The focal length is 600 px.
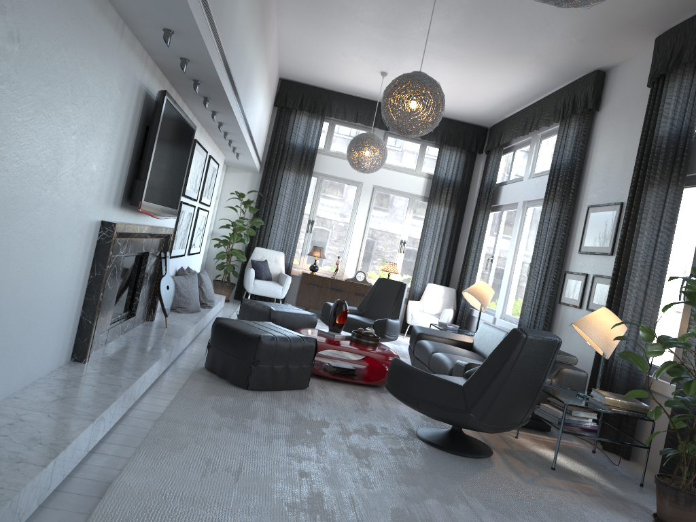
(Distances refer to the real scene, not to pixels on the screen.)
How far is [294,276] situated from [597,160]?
4.67 m

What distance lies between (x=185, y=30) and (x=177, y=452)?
1.93 m

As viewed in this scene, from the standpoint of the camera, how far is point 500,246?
8042mm

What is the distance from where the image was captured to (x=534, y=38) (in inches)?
218

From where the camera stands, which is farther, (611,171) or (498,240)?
(498,240)

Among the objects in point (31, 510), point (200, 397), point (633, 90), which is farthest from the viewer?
point (633, 90)

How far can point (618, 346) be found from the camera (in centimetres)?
462

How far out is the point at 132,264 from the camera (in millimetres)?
4130

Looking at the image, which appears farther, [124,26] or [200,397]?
[200,397]

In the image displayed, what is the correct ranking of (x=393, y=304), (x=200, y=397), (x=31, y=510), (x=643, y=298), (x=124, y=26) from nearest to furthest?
(x=31, y=510) < (x=124, y=26) < (x=200, y=397) < (x=643, y=298) < (x=393, y=304)

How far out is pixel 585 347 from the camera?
17.3ft

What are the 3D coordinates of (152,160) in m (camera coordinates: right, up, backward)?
(-1.15, 0.45, -3.53)

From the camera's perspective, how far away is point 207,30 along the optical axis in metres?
2.97

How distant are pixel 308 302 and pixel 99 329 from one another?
5.04 meters

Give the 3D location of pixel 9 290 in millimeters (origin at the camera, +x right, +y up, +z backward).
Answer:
(-1285, -204, -2289)

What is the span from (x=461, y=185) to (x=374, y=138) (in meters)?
2.23

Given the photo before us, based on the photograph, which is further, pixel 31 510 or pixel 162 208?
pixel 162 208

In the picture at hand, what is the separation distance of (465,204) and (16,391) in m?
7.35

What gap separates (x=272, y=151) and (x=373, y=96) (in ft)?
5.48

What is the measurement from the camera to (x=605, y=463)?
403 centimetres

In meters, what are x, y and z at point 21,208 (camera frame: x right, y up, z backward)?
(-1.21, 0.11, -2.24)

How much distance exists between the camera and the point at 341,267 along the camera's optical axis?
8988 millimetres

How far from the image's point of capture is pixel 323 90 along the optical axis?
8.81 m
